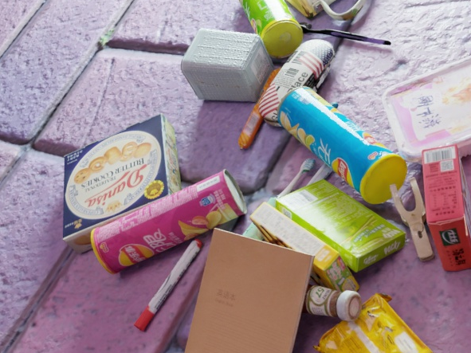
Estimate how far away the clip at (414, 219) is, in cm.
91.8
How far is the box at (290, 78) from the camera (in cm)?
112.1
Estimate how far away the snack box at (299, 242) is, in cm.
90.8
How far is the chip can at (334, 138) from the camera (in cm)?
98.4
